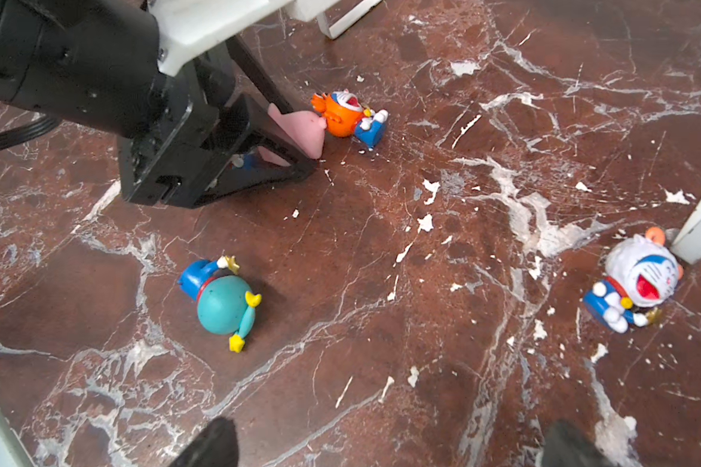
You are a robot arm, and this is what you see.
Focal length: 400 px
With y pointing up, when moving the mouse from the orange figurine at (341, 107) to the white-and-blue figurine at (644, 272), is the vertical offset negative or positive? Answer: negative
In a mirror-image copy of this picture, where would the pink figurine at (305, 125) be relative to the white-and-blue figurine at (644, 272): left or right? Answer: right
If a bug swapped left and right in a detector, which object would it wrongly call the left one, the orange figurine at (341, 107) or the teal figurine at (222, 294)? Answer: the orange figurine
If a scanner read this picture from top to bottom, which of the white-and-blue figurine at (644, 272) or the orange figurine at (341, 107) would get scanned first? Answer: the orange figurine
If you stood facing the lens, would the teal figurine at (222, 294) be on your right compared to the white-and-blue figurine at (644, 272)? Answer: yes
